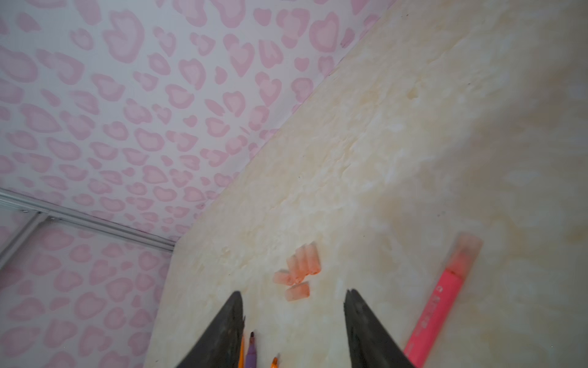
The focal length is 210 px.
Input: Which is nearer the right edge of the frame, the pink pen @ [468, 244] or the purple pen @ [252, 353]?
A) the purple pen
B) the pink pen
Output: B) the pink pen
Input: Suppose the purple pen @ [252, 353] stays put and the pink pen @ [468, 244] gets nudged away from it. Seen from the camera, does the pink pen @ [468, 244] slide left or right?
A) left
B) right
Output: B) right
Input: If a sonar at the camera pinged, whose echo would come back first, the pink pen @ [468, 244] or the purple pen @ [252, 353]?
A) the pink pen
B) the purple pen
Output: A) the pink pen
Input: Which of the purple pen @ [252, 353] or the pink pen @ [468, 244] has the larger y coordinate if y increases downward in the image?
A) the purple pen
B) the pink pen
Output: A) the purple pen
